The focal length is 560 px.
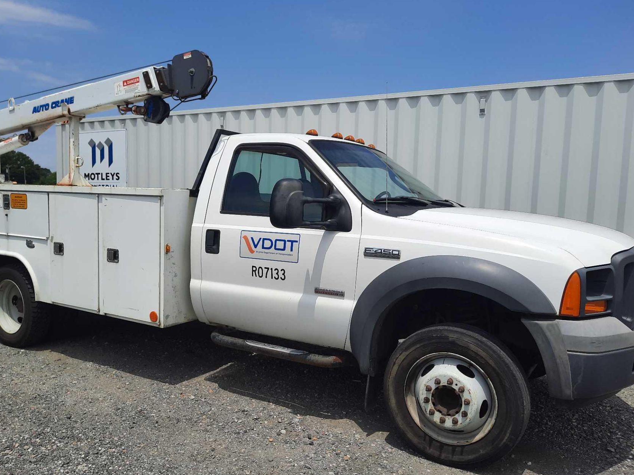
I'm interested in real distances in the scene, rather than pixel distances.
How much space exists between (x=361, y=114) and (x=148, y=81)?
300 cm

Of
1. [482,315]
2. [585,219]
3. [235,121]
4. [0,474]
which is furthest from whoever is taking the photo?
[235,121]

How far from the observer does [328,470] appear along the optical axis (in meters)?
3.39

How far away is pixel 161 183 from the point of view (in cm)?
919

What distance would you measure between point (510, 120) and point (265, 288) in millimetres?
4012

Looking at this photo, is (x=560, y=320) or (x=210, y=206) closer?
(x=560, y=320)

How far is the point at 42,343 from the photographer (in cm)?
583

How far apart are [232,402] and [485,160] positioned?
13.9 feet

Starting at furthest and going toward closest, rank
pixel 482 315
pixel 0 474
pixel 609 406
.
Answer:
1. pixel 609 406
2. pixel 482 315
3. pixel 0 474

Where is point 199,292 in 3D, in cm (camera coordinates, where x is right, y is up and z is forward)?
(-97, -45, 452)

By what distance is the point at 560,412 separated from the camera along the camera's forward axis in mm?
4368

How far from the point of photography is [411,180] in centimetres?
477

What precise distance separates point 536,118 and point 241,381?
14.6 feet

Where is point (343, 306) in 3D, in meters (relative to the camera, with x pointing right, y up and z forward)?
(0.18, -0.48, 3.87)

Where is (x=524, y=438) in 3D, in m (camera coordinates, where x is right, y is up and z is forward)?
(1.46, -1.42, 3.93)

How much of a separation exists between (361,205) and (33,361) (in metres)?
3.68

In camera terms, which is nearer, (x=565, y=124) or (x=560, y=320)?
(x=560, y=320)

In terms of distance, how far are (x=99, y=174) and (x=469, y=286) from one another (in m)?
8.38

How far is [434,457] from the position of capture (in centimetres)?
350

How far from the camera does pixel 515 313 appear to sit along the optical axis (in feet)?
11.0

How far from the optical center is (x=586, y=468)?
3541mm

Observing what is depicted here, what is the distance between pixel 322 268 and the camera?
3937mm
